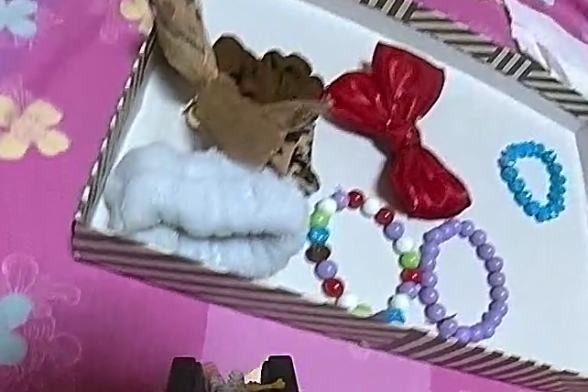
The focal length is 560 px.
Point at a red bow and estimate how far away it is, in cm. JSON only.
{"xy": [384, 100], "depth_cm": 30.9}
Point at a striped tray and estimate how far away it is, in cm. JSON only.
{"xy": [572, 335], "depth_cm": 30.3}
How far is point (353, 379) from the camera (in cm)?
25.2
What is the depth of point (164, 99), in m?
0.288
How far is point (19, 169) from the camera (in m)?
0.251
